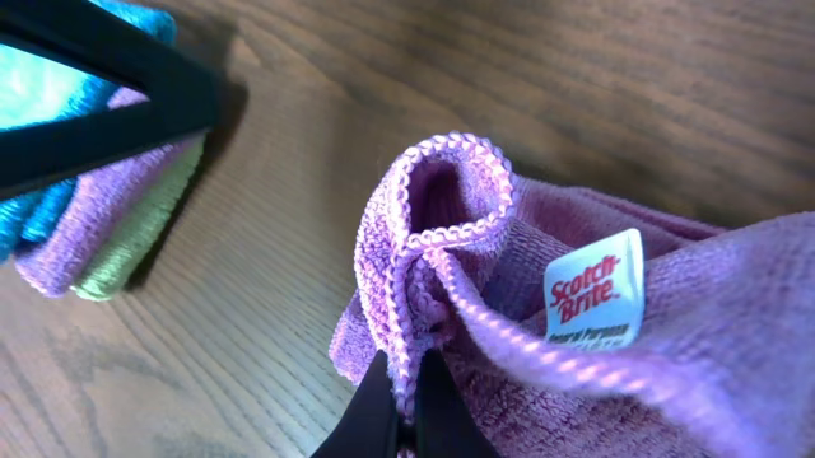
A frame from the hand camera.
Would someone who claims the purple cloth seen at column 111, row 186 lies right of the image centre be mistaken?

Yes

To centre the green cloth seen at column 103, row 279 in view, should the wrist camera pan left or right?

Left

